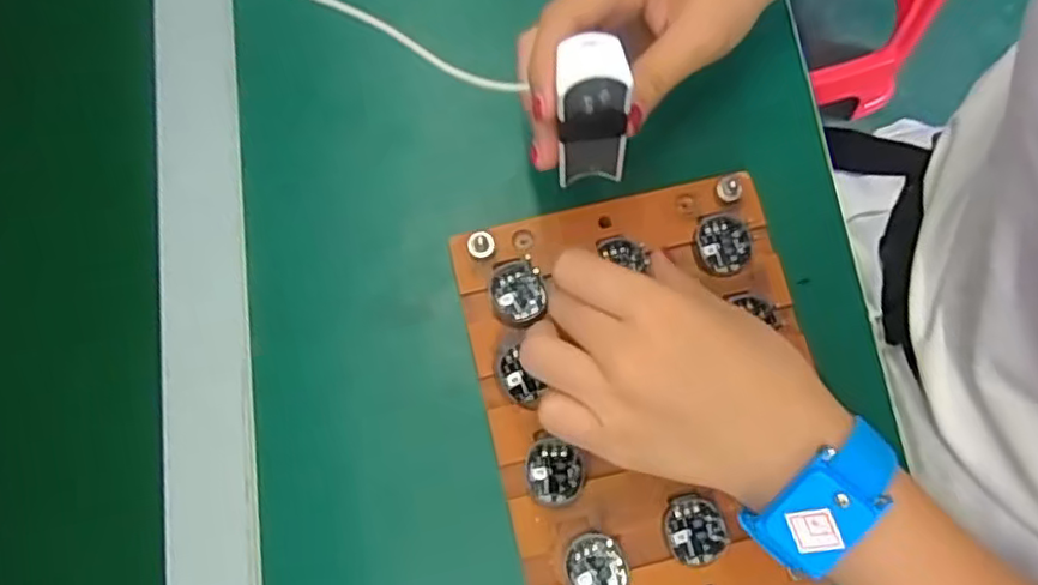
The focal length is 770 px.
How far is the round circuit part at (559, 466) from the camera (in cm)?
33.3
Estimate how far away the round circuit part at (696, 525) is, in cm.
33.0
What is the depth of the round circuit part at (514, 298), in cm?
35.4
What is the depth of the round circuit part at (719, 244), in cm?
36.2
